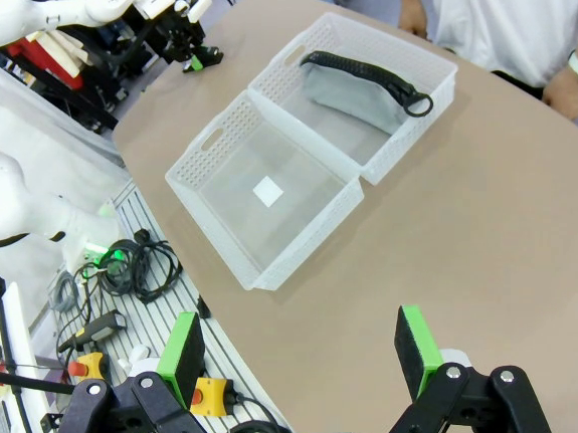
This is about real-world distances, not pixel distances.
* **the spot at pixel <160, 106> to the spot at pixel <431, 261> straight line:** 72.9 cm.
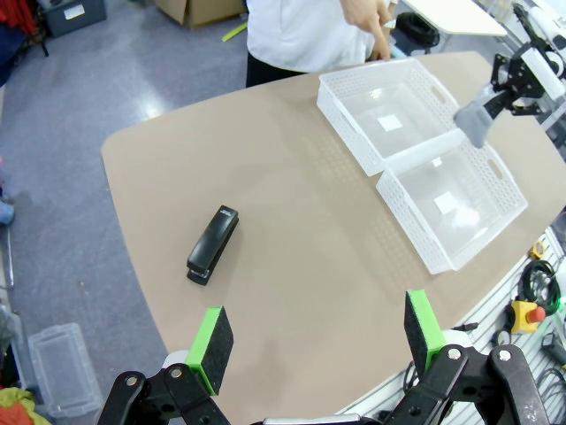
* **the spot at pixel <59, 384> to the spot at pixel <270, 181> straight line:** 135.3 cm.
